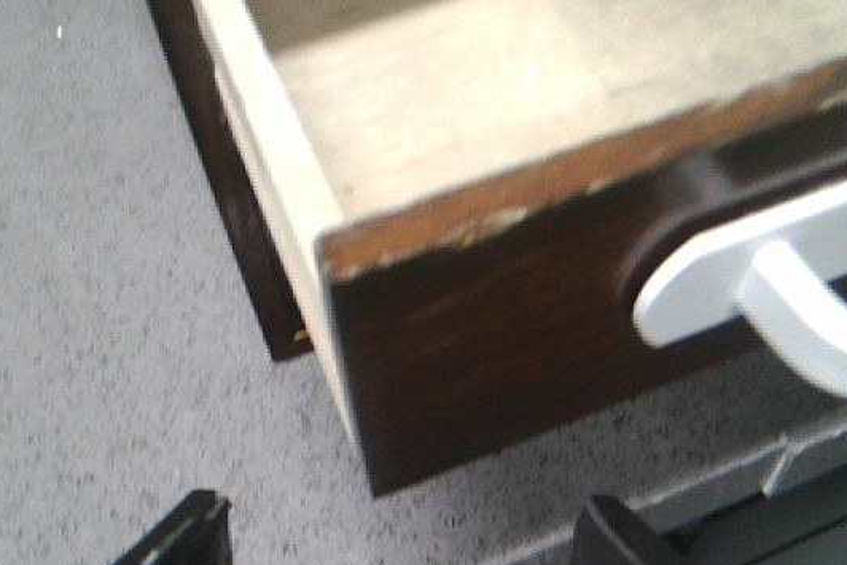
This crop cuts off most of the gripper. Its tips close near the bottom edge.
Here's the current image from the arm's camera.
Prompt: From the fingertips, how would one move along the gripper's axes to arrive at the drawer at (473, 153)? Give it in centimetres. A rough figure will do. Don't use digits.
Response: right: two centimetres, then up: four centimetres, then forward: thirteen centimetres

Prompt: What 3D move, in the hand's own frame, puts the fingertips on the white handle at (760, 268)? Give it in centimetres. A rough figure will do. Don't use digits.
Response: right: six centimetres, then up: three centimetres, then forward: four centimetres

